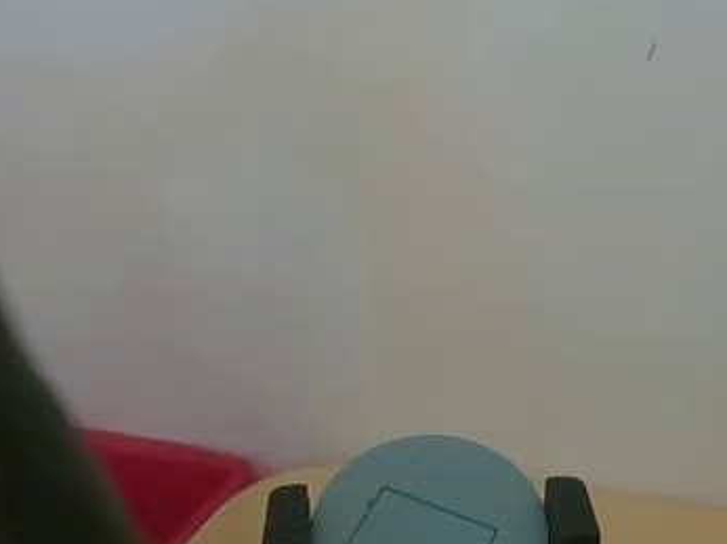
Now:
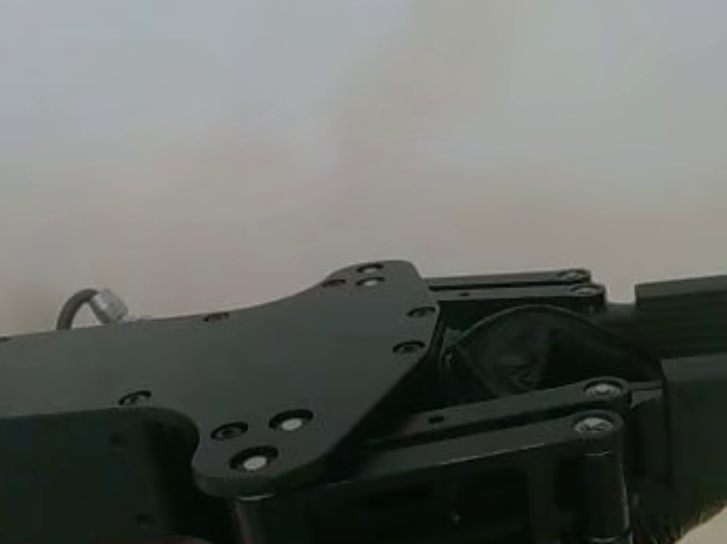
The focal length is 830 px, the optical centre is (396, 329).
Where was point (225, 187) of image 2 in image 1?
[91, 178]
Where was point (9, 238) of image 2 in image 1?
out of view
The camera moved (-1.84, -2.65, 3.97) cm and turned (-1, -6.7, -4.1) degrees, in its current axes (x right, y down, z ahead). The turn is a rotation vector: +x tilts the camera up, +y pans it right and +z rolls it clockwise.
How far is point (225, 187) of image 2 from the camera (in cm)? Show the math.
Match in image 1: (91, 178)
Lens distortion: small
Corrected for the turn = (91, 178) rotated by (1, 6.7, 4.1) degrees = (208, 151)
Shift in y = 151 - 187 = -36 px
Pixels from centre = 151 - 329 = -178 px
Depth = (focal length * move down - pixels from centre * move ahead) / shift = (830 * (-2.65) - (-178) * 3.97) / (-36) = (-2199.5 - (-706.66)) / (-36) = -1492.84 / (-36) = 41.5 cm
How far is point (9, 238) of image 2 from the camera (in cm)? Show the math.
Match in image 1: out of view, so can't triangulate
Depth ~ 52.1 cm
